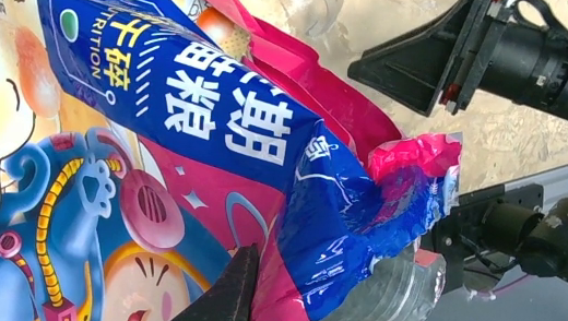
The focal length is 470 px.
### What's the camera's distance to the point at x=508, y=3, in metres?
approximately 0.334 metres

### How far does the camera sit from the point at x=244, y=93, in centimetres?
approximately 13.3 centimetres

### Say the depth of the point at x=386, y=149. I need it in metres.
approximately 0.132 metres

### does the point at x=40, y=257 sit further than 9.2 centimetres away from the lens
yes

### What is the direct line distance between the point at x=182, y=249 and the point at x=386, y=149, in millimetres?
approximately 91 millimetres

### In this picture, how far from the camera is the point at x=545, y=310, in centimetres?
approximately 71.5 centimetres

